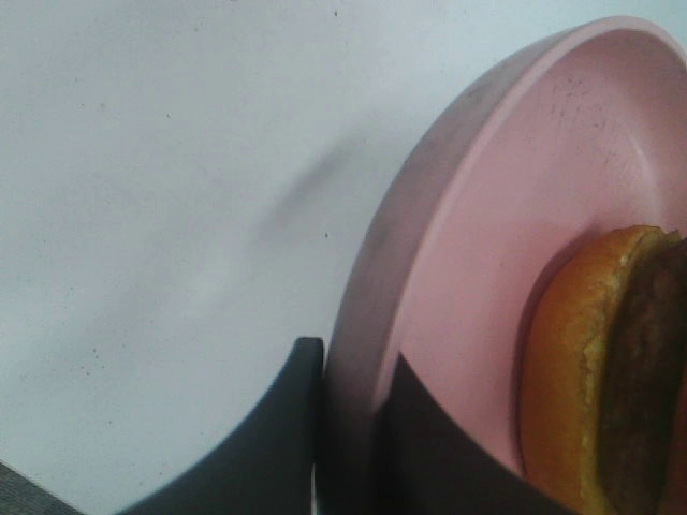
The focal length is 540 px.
(1) What is the depth value of point (89, 185), in inches?
Solution: 8.0 in
(2) What is the depth value of point (385, 160), in inches?
Solution: 11.5 in
(3) What is the depth value of point (430, 418), in inches?
Solution: 3.4 in
(4) What is the depth value of point (525, 217), in inches?
Solution: 6.2 in
(5) What is the depth value of point (430, 155), in inches?
Solution: 4.1 in
(6) What is the depth value of point (602, 205), in inches?
Solution: 6.9 in
(7) What is the distance between the camera and point (669, 396), in inches?
Solution: 5.5 in
(8) In three-dimensional space, how far apart are point (525, 217) and point (430, 418), in inches?
Solution: 3.5 in
